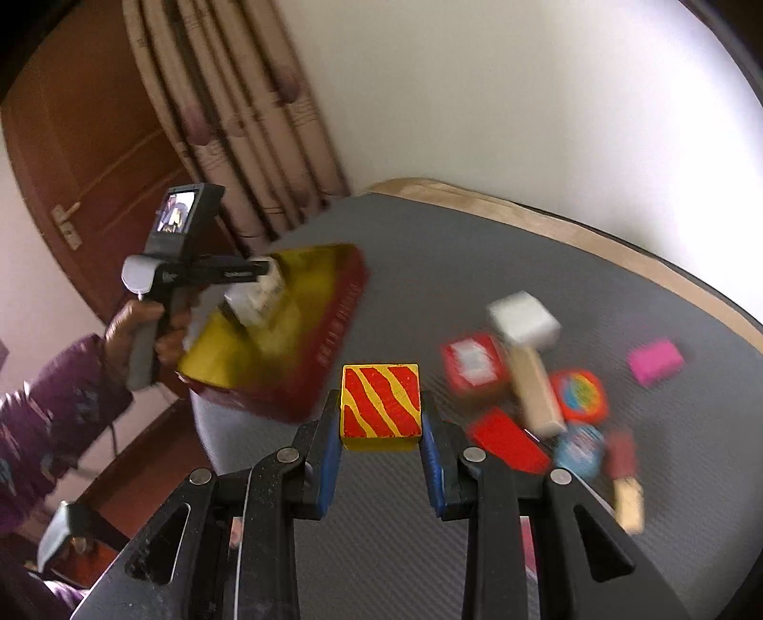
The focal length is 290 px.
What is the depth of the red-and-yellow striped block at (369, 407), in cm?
10.4
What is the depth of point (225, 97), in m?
0.551
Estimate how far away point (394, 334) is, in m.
0.323
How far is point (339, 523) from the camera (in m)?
0.195
